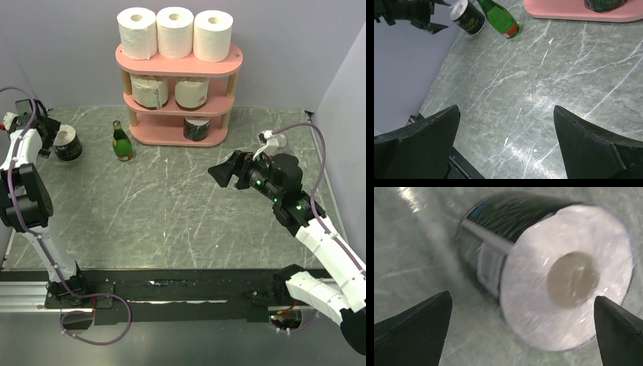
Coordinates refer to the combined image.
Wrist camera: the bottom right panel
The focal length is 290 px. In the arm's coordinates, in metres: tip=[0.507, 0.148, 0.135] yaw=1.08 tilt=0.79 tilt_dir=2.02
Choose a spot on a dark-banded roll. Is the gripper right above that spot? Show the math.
Dark-banded roll: at (566, 276)
Spot straight below the gripper: (511, 293)
Offset right in the picture: about 0.037 m
Offset up in the picture: about 0.004 m
Picture right, in the arm's axes = (cos(yaw), sin(yaw)) = (cos(1.08), sin(1.08)) = (0.471, 0.882)
Picture up, in the arm's axes = (-sin(yaw), cos(yaw)) = (-0.882, 0.471)
Move = offset right * picture right + offset up * picture up = 0.037 * (0.471, 0.882) + 0.004 * (-0.882, 0.471) = (0.014, 0.035) m
New position = tip + move = (0.507, 0.148) + (0.014, 0.035) = (0.521, 0.183) m
Length of the move = sqrt(0.014^2 + 0.035^2) = 0.038 m
Lined up (within 0.02 m)? 0.038 >= 0.02, so no
